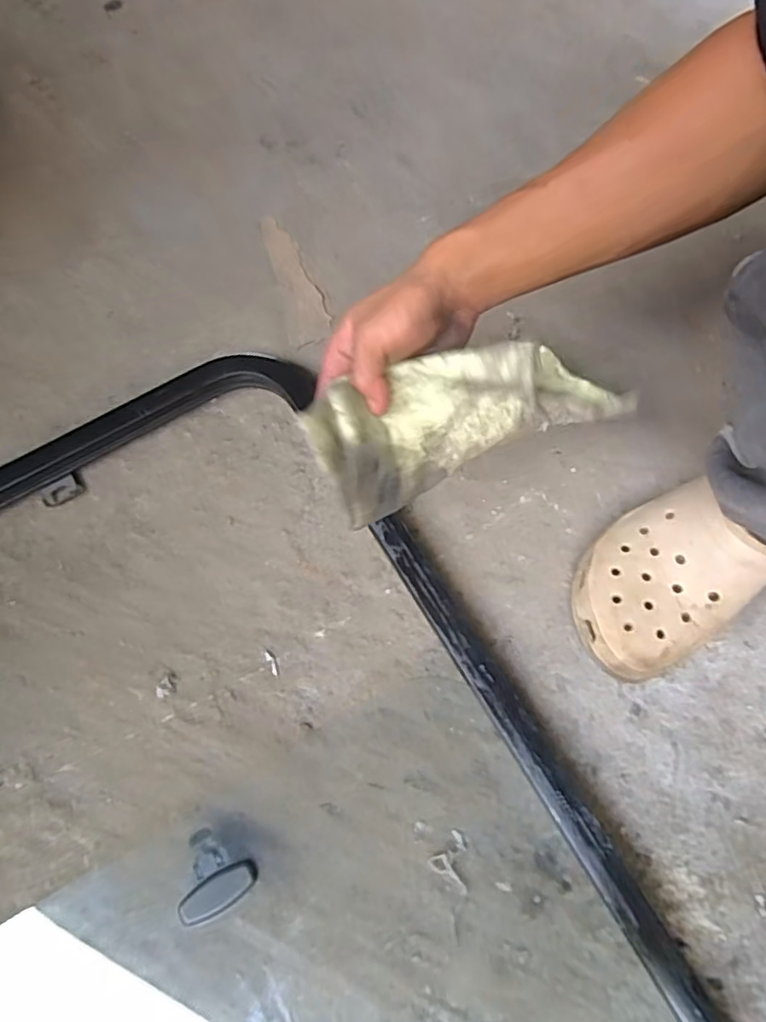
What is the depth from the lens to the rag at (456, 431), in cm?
37.0
